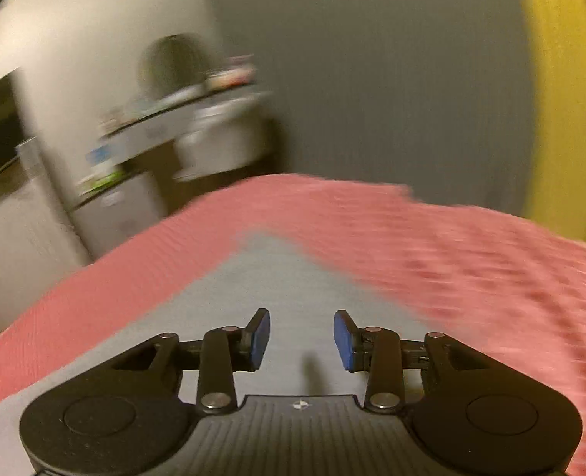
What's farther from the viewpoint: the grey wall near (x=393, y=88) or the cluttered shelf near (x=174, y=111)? The cluttered shelf, I'd say.
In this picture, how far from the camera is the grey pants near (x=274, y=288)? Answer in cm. Its depth is about 27.6 centimeters.
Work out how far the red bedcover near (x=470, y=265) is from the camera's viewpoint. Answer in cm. The camera is 26.9 centimeters from the red bedcover near (x=470, y=265).
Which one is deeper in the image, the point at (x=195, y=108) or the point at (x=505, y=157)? That would be the point at (x=195, y=108).
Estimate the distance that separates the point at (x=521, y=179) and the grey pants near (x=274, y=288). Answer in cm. It's about 108.2 centimeters.
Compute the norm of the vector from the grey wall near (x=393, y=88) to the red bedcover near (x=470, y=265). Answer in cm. That's roughly 108.1 centimeters.
